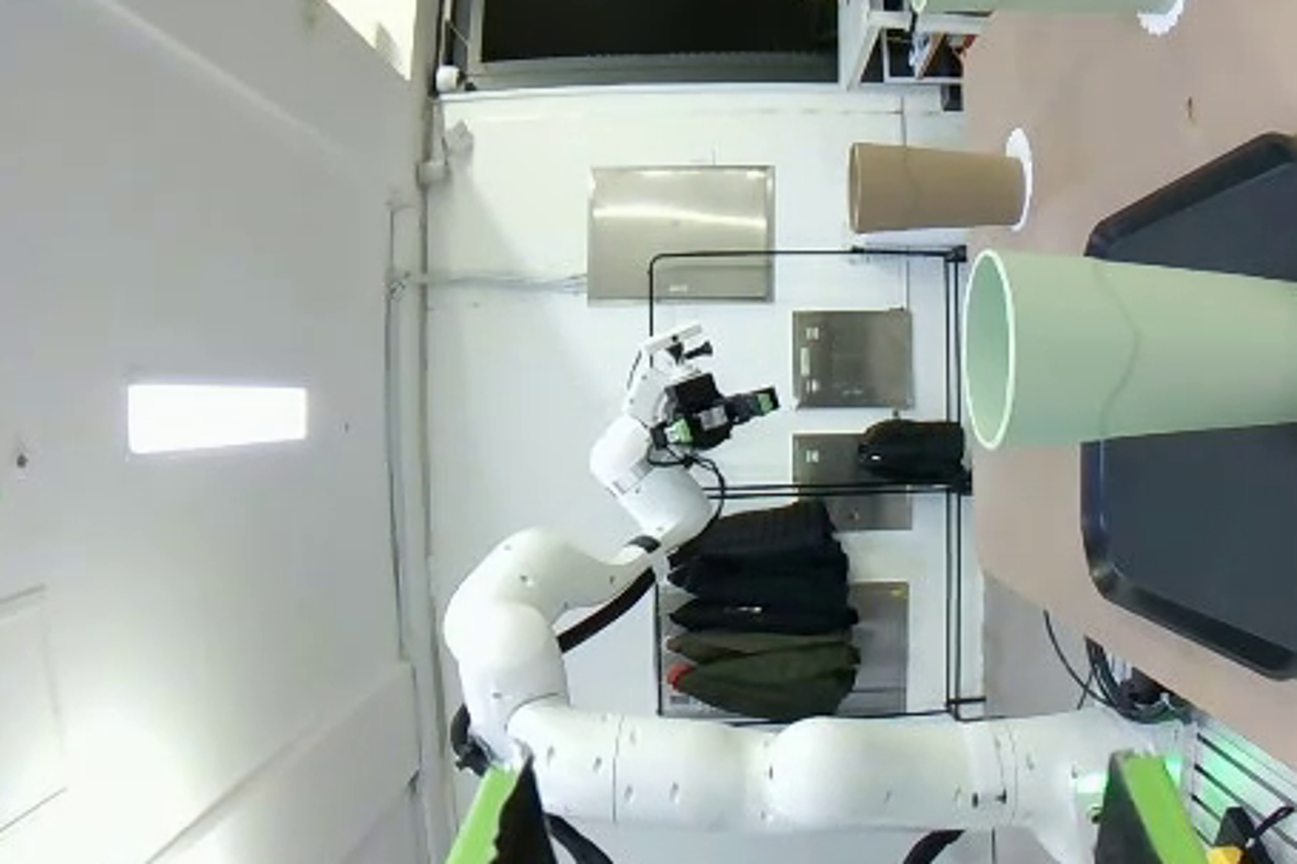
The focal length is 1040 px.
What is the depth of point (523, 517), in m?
4.586
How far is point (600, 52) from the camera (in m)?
4.410
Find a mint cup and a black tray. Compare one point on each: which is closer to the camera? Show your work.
Mint cup: pixel (1087, 349), depth ≈ 39.9 cm
Black tray: pixel (1212, 531), depth ≈ 55.2 cm
Comparison: 39.9 < 55.2
Closer to the camera: mint cup
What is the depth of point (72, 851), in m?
1.817
